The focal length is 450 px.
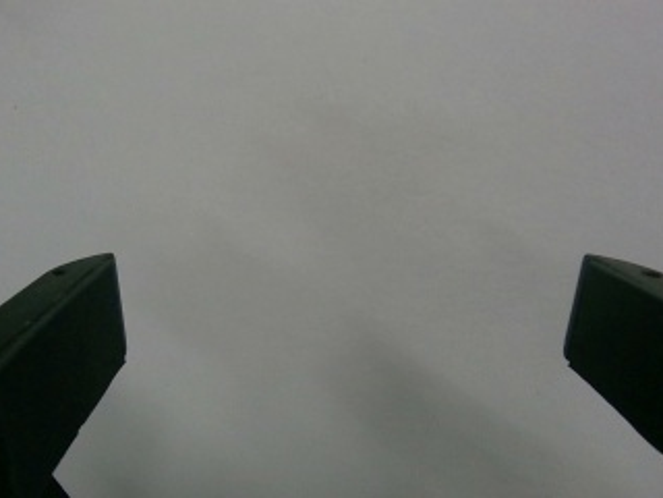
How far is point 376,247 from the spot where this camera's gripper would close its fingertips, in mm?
57

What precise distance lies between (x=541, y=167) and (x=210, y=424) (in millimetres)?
154

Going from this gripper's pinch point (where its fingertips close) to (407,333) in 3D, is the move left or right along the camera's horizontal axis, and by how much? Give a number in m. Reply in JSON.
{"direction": "right", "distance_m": 0.024}

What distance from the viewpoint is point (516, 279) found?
6.36 inches

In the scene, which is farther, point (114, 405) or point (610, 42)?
point (610, 42)

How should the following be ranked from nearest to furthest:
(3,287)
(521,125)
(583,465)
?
(583,465), (3,287), (521,125)

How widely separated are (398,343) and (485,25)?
0.516 feet

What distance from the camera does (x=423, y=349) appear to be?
0.498ft

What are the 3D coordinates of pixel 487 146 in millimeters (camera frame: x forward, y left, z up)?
(186, -62, 41)

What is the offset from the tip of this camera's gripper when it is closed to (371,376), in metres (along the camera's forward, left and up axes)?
(0.036, -0.012, -0.035)

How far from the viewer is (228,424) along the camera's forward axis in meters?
0.143

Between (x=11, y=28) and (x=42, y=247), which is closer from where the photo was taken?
(x=42, y=247)

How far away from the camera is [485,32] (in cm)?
21.3

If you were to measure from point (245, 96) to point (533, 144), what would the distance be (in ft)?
0.404

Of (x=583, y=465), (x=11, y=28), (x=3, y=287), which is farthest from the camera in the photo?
(x=11, y=28)

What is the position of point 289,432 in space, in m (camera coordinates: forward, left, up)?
(0.142, 0.014, -0.058)

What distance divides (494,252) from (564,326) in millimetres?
33

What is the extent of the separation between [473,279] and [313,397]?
69 millimetres

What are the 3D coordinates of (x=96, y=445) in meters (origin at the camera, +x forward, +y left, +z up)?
(0.140, 0.076, -0.064)

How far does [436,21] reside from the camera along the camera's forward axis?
0.217m

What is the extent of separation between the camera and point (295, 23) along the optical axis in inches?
8.64

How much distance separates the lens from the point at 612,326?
0.087m

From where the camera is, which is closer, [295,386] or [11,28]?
[295,386]

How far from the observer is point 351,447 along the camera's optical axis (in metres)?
0.140

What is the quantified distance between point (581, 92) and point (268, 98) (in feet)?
0.437

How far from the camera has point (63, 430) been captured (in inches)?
2.60

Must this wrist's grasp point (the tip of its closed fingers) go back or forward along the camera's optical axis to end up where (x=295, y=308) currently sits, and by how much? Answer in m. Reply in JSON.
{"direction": "forward", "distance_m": 0.046}
